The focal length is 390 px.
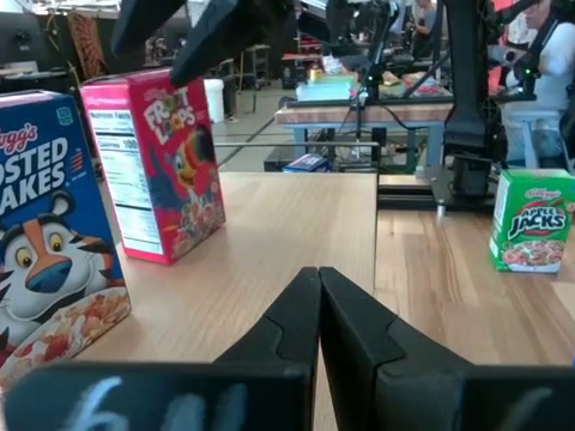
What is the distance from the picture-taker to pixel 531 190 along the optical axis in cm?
44.6

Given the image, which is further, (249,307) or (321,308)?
(249,307)

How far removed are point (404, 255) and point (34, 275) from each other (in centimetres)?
46.5

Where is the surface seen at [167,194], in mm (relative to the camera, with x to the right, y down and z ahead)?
(-82, -14, 264)

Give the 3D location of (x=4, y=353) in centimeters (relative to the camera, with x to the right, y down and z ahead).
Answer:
(-12.0, 5.9, 16.3)

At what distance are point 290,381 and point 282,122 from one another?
5.831 ft

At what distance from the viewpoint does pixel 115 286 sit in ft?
0.705

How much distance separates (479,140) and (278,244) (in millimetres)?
455

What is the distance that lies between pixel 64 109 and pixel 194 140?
0.112 metres

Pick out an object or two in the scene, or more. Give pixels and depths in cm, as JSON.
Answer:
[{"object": "shelf", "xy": [261, 263], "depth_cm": 26.4}]

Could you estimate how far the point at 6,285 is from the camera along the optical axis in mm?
159

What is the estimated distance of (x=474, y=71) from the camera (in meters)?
0.544

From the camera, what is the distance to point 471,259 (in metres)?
0.521

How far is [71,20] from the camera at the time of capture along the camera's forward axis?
471.7 centimetres

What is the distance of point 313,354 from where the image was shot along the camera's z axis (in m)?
0.060

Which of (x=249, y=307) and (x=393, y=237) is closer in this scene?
(x=249, y=307)

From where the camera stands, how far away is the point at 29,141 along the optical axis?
0.162 meters

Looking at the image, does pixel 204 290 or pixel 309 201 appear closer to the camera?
pixel 204 290
